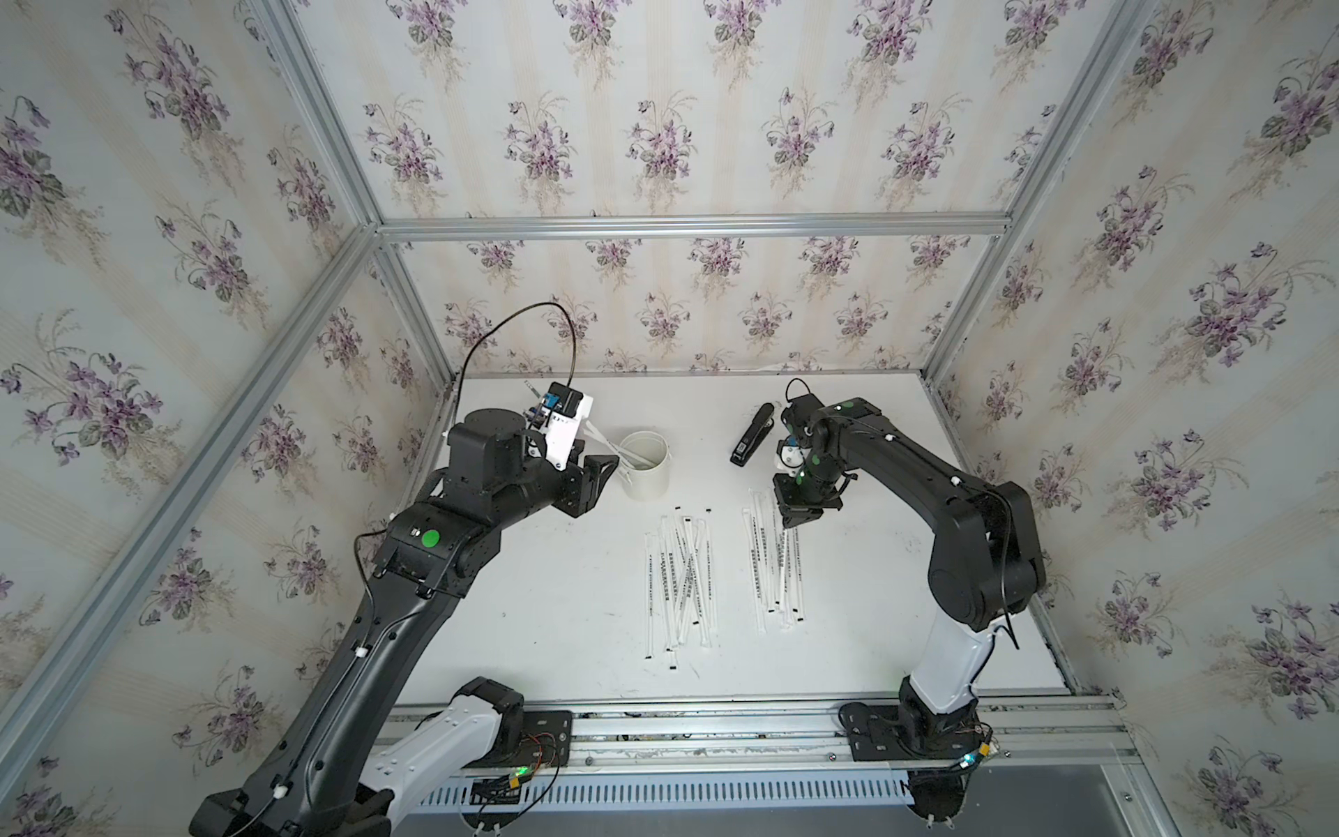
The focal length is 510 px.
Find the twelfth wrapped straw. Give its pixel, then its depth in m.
(662, 518), 0.986 m
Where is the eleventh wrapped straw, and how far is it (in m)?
(708, 534), 0.957 m
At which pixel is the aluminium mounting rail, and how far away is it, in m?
(1045, 739), 0.755 m
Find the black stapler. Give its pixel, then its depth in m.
(758, 430), 1.085 m
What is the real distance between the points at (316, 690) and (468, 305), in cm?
88.2
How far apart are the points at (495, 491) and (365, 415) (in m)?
0.644
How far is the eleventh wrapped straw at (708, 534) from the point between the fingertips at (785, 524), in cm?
15.2
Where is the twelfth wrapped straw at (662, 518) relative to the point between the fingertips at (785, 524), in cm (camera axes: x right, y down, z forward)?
-21.5, 1.0, 10.4
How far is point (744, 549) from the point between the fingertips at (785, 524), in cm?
10.5
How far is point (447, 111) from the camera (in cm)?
83.1
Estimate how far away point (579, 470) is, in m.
0.563
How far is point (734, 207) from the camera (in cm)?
97.6
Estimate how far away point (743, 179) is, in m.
0.940
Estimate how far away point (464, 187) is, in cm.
92.8
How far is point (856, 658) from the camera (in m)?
0.835
